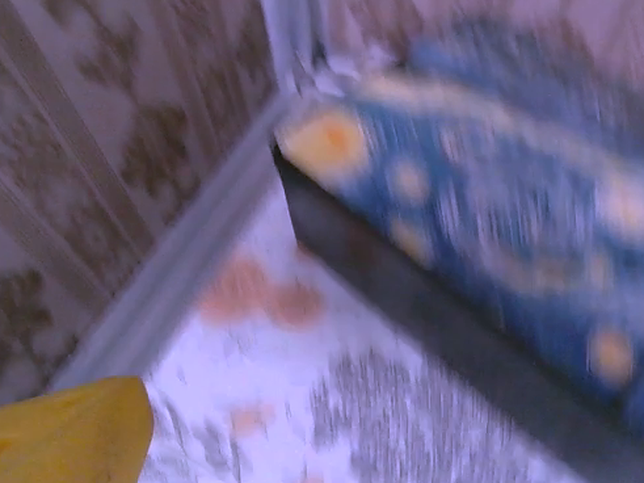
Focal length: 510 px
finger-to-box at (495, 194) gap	15 cm
